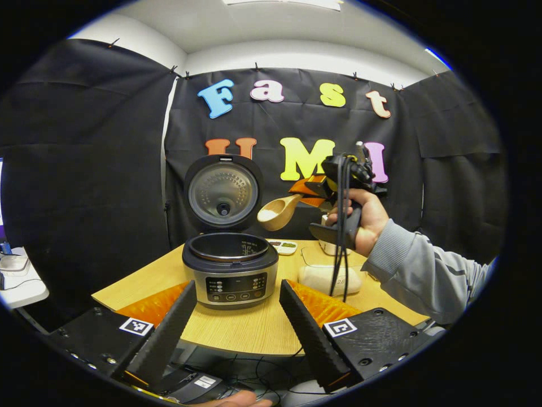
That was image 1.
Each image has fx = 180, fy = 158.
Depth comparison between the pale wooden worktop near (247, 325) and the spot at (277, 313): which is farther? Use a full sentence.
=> When the pale wooden worktop near (247, 325) and the spot at (277, 313) are compared by camera distance, the farther is the spot at (277, 313).
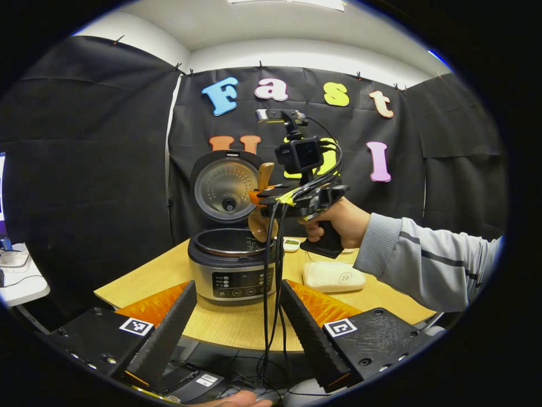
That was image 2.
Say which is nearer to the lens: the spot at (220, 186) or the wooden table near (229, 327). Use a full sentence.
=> In the depth comparison of the spot at (220, 186) and the wooden table near (229, 327), the closer one is the wooden table near (229, 327).
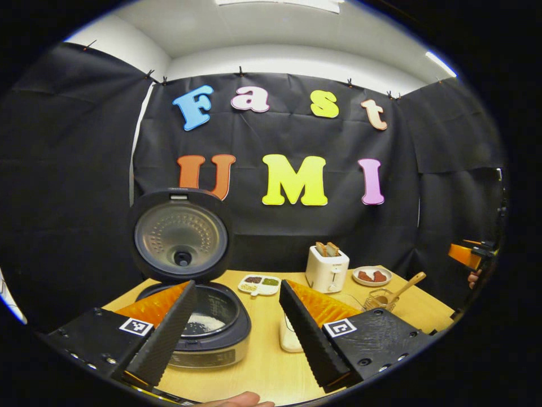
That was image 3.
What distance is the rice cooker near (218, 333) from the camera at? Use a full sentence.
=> In camera coordinates, the rice cooker near (218, 333) has a depth of 20.4 centimetres.
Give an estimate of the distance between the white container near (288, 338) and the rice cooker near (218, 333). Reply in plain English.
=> Straight-line distance, the white container near (288, 338) to the rice cooker near (218, 333): 18.5 centimetres.
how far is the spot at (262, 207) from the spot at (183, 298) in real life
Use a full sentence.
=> The direct distance between the spot at (183, 298) and the spot at (262, 207) works out to 79.1 centimetres.
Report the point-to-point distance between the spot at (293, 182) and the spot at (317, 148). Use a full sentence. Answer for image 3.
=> The straight-line distance between the spot at (293, 182) and the spot at (317, 148) is 26.0 centimetres.
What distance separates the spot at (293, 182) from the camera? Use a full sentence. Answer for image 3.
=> In camera coordinates, the spot at (293, 182) has a depth of 89.7 centimetres.
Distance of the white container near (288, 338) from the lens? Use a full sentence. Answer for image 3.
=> The white container near (288, 338) has a depth from the camera of 29.0 centimetres.
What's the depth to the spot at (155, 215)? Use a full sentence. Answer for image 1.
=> The estimated depth of the spot at (155, 215) from the camera is 95.0 centimetres.
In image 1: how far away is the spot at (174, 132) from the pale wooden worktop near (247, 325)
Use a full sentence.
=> The pale wooden worktop near (247, 325) and the spot at (174, 132) are 120.1 centimetres apart.
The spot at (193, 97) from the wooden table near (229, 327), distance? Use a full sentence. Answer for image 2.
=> The segment joining the spot at (193, 97) and the wooden table near (229, 327) has a length of 140.9 centimetres.
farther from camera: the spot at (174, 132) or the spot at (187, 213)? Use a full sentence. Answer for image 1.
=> Of the spot at (174, 132) and the spot at (187, 213), the more remote from the camera is the spot at (174, 132).
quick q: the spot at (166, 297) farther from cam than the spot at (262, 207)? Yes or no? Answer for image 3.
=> No
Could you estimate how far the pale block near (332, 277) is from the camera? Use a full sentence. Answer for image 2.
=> From where the picture was taken, the pale block near (332, 277) is about 42.0 centimetres away.
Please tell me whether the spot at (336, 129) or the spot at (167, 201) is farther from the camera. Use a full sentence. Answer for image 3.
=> Of the spot at (336, 129) and the spot at (167, 201), the more distant from the viewpoint is the spot at (336, 129).
